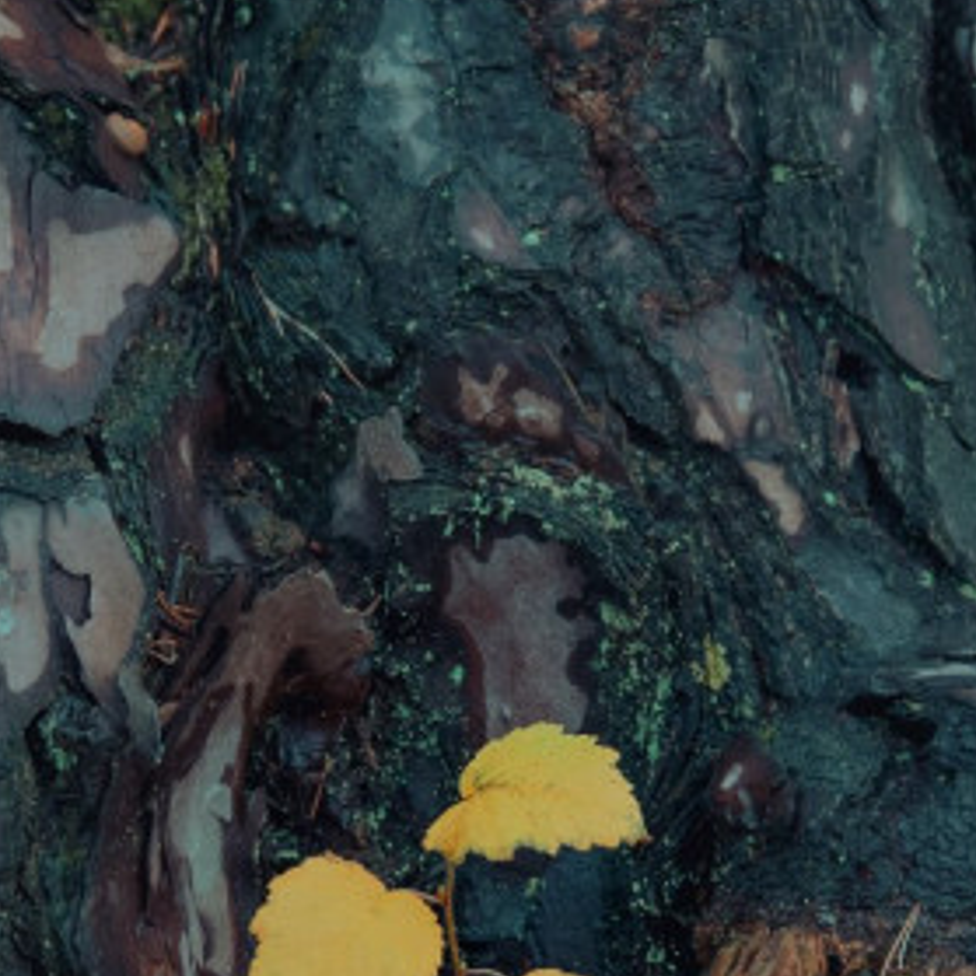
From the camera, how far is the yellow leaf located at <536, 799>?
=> The range from the camera to the yellow leaf located at <536, 799> is 50.1 cm.
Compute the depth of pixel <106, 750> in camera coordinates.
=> The estimated depth of pixel <106, 750> from the camera is 49.5 cm.
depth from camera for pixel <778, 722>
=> The distance between the lens and pixel <778, 722> is 53.2 cm.
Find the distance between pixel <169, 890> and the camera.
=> From the viewpoint of this photo, pixel <169, 890> is 50.1 cm away.
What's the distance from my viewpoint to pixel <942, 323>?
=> The distance from the camera to pixel <942, 323> is 56.3 cm.
